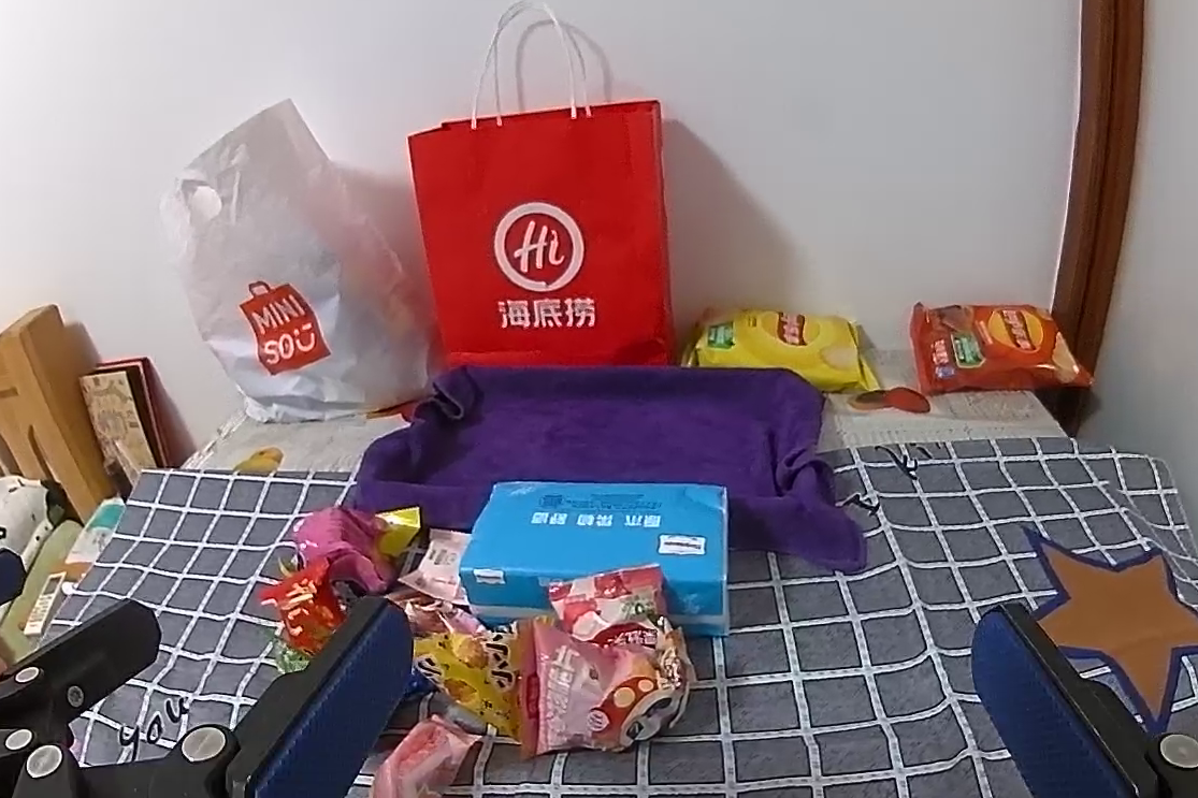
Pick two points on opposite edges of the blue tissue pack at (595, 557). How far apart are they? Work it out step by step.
Real span ≈ 15.4 cm
Edge pixels: (462, 554), (727, 560)
Apparent span = √((727 - 462)² + (560 - 554)²) = 265 px
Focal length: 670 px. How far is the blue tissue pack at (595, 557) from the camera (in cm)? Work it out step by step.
Depth = focal length · real span / apparent span = 670 · 15.4 / 265 = 38.9 cm
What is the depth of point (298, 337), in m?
0.568
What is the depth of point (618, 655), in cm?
31.7
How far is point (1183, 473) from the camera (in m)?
0.513
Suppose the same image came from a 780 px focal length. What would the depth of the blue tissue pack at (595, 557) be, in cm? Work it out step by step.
Depth = focal length · real span / apparent span = 780 · 15.4 / 265 = 45.3 cm
